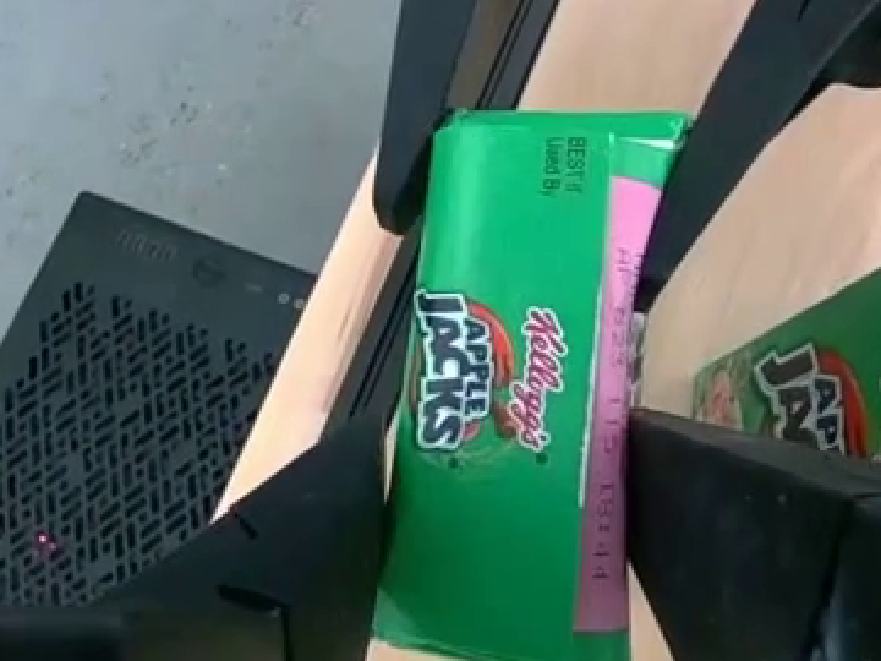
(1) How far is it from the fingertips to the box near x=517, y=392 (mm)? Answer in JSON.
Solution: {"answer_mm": 16}
